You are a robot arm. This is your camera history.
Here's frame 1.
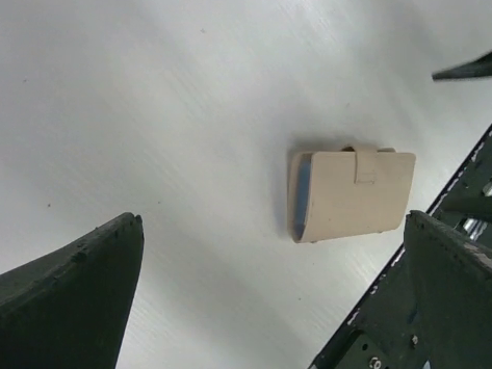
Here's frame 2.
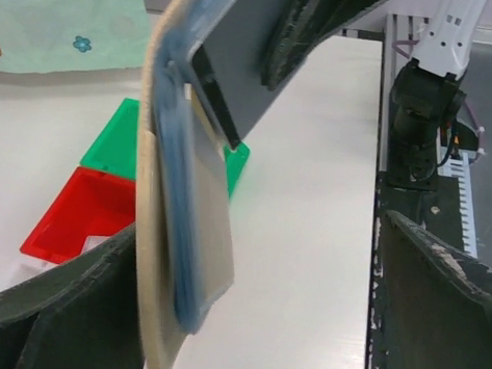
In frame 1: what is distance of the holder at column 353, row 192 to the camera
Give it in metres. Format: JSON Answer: {"estimate_m": 0.359}
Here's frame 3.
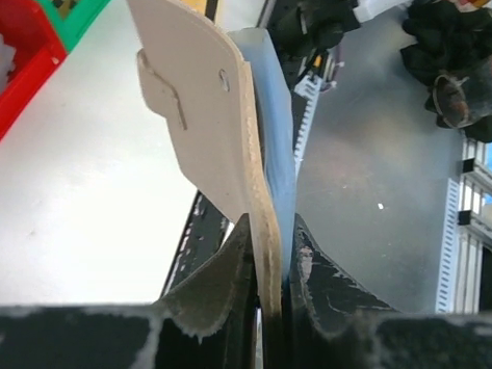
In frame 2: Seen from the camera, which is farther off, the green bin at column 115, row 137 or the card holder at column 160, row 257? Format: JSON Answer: {"estimate": "green bin"}
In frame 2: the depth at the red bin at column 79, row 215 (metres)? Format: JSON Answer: {"estimate_m": 0.566}
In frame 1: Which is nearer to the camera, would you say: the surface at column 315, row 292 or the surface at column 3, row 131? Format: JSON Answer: {"estimate": "surface at column 3, row 131"}
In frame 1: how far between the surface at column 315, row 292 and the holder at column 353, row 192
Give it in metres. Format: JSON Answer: {"estimate_m": 0.096}
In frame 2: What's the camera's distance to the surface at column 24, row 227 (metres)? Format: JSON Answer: {"estimate_m": 0.604}
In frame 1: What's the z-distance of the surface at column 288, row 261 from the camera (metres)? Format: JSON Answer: {"estimate_m": 0.375}
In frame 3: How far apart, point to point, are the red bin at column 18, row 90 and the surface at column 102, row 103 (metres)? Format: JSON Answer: {"estimate_m": 0.098}
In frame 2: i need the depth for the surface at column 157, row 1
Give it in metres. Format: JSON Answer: {"estimate_m": 0.890}
